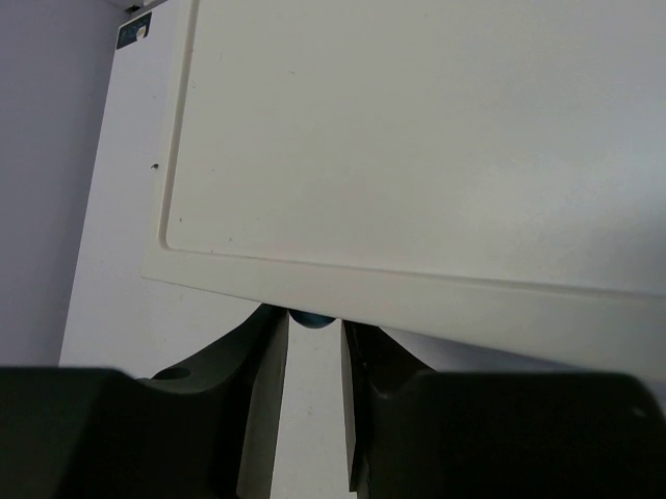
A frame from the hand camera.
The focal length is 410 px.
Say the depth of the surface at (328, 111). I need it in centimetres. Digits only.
9

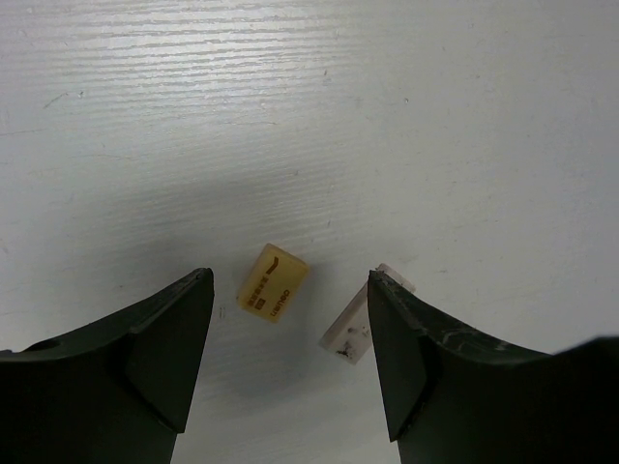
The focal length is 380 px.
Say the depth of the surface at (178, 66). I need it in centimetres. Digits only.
16

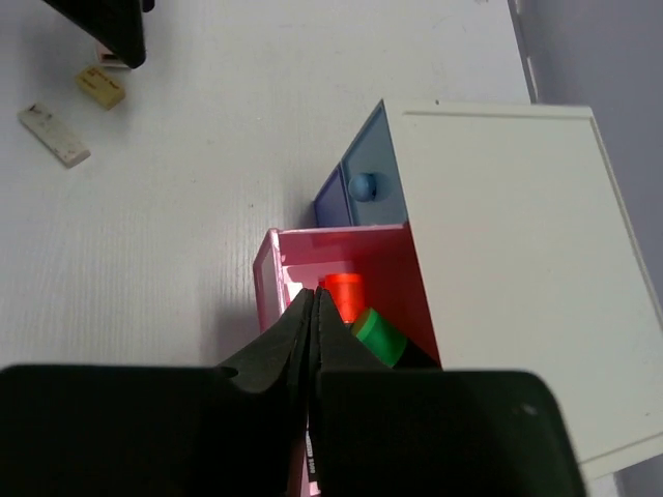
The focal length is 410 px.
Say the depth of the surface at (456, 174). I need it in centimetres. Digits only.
24

